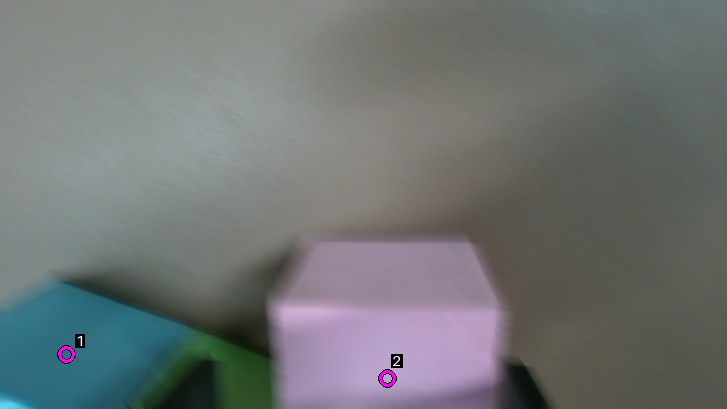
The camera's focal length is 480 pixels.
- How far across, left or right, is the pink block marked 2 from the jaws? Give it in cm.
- Right by 1 cm
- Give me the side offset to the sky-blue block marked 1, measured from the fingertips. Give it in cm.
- Left by 10 cm
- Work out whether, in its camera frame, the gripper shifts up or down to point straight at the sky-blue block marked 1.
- Up
